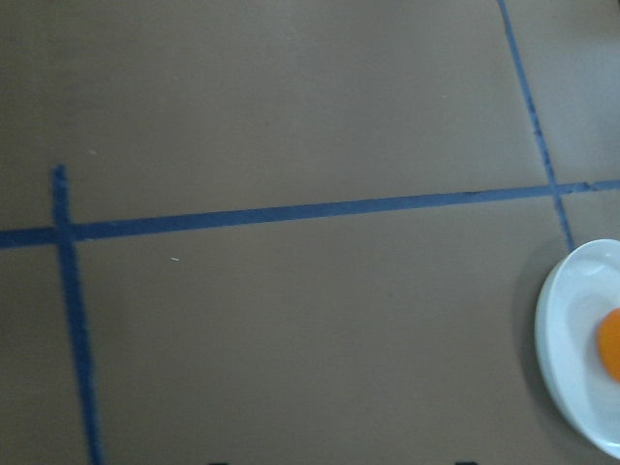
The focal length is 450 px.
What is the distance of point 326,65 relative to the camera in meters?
0.350

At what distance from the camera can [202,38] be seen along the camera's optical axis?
12.34 inches

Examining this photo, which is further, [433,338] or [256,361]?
[433,338]

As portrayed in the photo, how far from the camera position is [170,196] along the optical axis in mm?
284

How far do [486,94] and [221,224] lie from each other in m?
0.278

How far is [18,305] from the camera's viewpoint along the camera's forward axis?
0.241m

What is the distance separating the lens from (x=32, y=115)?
0.260 meters

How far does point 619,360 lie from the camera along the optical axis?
1.281 ft

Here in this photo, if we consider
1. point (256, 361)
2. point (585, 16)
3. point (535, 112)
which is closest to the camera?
point (256, 361)

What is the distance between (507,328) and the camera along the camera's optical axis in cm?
36.6

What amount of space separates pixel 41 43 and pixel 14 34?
0.015 m

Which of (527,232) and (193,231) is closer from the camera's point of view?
(193,231)

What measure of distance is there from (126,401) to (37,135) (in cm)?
16.1

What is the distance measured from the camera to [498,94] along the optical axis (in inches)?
16.48

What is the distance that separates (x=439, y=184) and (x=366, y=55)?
12.1 centimetres

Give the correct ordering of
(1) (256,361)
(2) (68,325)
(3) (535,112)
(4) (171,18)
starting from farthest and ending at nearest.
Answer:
(3) (535,112) > (4) (171,18) > (1) (256,361) > (2) (68,325)

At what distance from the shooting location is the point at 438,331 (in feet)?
1.119

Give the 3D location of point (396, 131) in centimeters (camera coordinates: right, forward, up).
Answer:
(7.0, 36.4, 8.4)

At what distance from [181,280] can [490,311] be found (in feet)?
0.799

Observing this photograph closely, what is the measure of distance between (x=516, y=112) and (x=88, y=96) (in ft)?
1.189

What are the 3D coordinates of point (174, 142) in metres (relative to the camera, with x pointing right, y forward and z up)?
(-0.088, 0.291, 0.060)

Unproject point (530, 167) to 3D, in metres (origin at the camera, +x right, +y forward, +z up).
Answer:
(0.203, 0.415, 0.063)
